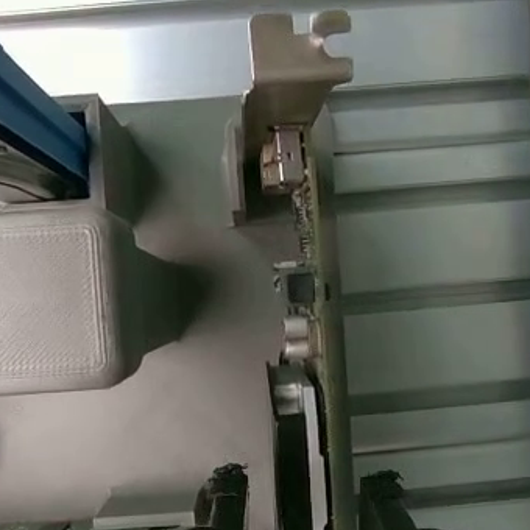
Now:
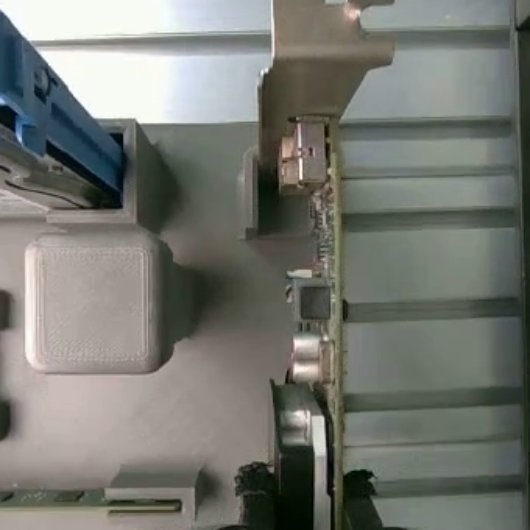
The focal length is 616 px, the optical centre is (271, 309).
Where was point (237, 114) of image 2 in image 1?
[220, 88]
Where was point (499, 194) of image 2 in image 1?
[518, 161]
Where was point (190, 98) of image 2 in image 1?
[166, 73]
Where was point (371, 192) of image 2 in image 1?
[370, 168]
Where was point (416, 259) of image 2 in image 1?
[429, 240]
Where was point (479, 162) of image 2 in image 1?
[492, 128]
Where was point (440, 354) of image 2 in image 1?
[461, 345]
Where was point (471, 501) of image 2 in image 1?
[505, 508]
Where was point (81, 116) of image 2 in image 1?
[25, 83]
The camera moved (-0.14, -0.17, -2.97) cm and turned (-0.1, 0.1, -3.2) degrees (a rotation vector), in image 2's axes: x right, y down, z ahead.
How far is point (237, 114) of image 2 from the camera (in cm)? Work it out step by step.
Match in image 1: (220, 88)
Lens distortion: small
Corrected for the turn = (220, 88) rotated by (0.1, -0.1, 3.2) degrees = (231, 84)
Parallax in y = 84 - 114 = -30 px
Pixels from centre = 84 - 309 = -225 px
Depth = (focal length · move down - pixels from centre · move ahead) / parallax = (616 · (-0.17) - (-225) · (-2.97)) / (-30) = (-104.72 - 668.25) / (-30) = -772.97 / (-30) = 25.8 cm
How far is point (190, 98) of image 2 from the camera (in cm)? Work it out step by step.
Match in image 1: (166, 73)
Lens distortion: small
Corrected for the turn = (166, 73) rotated by (0.1, -0.1, 3.2) degrees = (178, 66)
Parallax in y = 66 - 98 = -32 px
Pixels from centre = 66 - 309 = -243 px
Depth = (focal length · move down - pixels from centre · move ahead) / parallax = (616 · (-0.17) - (-243) · (-2.97)) / (-32) = (-104.72 - 721.71) / (-32) = -826.43 / (-32) = 25.8 cm
